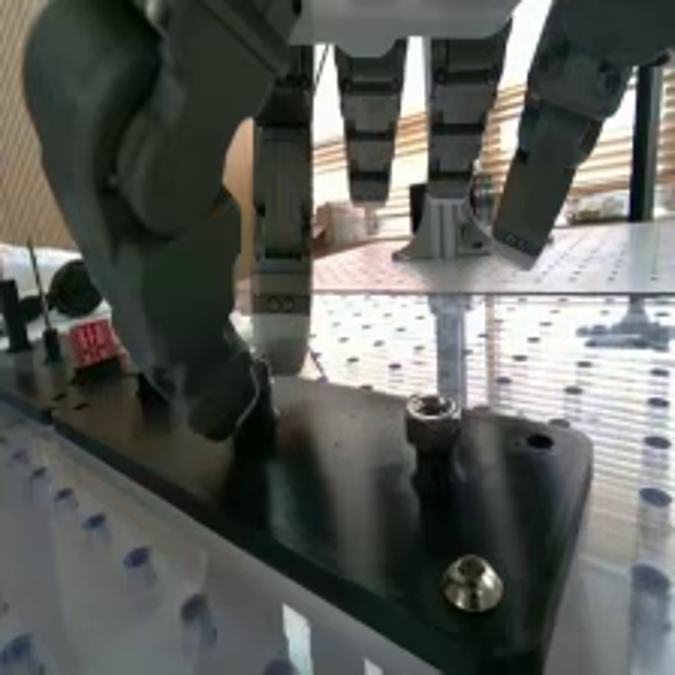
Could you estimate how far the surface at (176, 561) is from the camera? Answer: 10.2 centimeters.
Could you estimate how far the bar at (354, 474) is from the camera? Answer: 10.9 centimeters.
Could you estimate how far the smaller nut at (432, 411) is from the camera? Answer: 10.4 centimeters.
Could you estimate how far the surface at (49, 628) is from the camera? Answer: 9.0 centimeters.
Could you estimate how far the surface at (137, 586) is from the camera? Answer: 9.7 centimeters.
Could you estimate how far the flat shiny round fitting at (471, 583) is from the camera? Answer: 7.3 centimeters.
